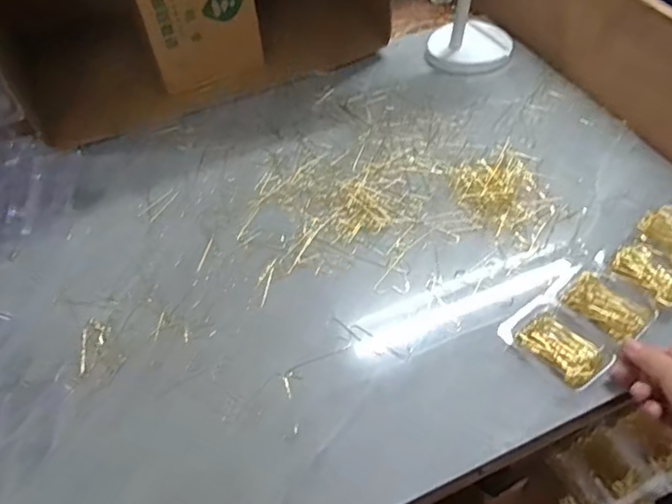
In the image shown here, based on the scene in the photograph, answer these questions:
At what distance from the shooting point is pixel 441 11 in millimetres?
981

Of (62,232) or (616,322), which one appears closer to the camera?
(616,322)

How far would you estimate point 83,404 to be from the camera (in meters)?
0.50

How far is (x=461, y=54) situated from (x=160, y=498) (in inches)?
27.57

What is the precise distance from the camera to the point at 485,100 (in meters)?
0.78

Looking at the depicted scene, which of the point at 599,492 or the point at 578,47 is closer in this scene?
the point at 599,492

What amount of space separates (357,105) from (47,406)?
520 mm

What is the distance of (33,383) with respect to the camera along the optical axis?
1.676 ft

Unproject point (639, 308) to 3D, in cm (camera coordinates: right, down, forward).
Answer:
(28.8, 5.3, 53.0)

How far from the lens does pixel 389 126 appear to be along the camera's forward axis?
74.2cm

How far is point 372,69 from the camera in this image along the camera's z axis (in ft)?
2.72

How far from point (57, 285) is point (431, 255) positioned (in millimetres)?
394

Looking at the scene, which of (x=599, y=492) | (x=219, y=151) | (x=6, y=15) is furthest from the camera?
(x=6, y=15)

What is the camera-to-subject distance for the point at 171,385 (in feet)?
1.67

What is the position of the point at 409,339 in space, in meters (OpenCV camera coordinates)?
(0.070, 0.083, 0.534)

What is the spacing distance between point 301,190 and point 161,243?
171mm

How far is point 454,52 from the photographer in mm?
829

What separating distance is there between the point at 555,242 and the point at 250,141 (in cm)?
39.1

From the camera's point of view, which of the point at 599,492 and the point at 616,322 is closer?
the point at 616,322

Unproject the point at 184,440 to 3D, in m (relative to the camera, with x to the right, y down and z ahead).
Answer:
(-0.128, 0.159, 0.473)

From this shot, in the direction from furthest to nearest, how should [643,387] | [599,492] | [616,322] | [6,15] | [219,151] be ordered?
[6,15] → [219,151] → [599,492] → [616,322] → [643,387]

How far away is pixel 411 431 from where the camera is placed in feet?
1.57

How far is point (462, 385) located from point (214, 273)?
272 mm
